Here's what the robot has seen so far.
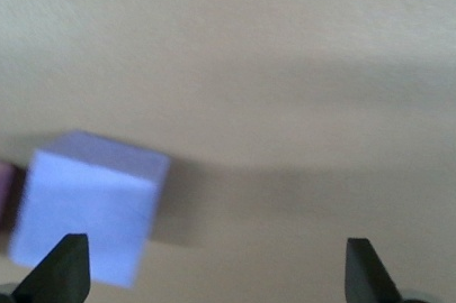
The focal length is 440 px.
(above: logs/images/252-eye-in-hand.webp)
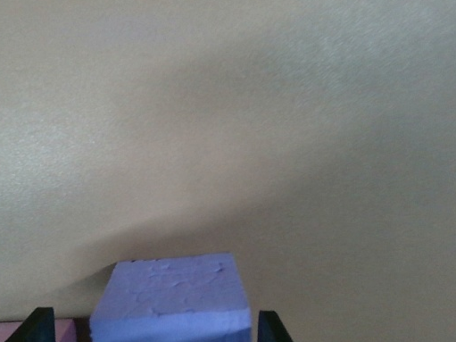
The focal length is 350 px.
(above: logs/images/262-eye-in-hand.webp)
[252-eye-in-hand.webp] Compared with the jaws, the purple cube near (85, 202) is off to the left.
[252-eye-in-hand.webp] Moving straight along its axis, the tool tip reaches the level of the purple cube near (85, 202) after 6 centimeters.
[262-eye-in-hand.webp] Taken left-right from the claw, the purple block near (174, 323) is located 1 centimeter to the right.
